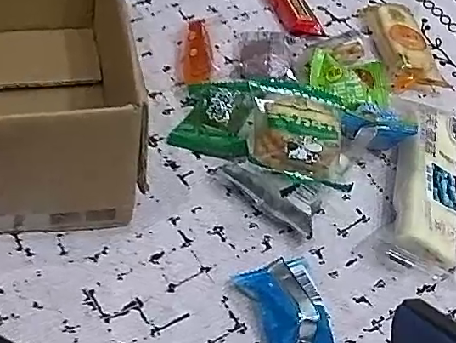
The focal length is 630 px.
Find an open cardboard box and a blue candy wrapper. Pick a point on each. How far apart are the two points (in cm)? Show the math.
Open cardboard box: at (0, 165), depth ≈ 30.7 cm
Blue candy wrapper: at (289, 310), depth ≈ 31.7 cm
Gap in the image plane ≈ 16.4 cm
Depth gap = 31.7 - 30.7 = 1.0 cm
Distance = √(gap in the image plane² + depth gap²) = √(16.4² + 1.0²) = 16.4 cm
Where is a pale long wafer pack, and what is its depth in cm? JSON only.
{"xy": [429, 191], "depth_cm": 36.4}
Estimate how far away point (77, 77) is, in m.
0.44
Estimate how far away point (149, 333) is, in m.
0.33
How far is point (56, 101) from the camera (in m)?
0.43
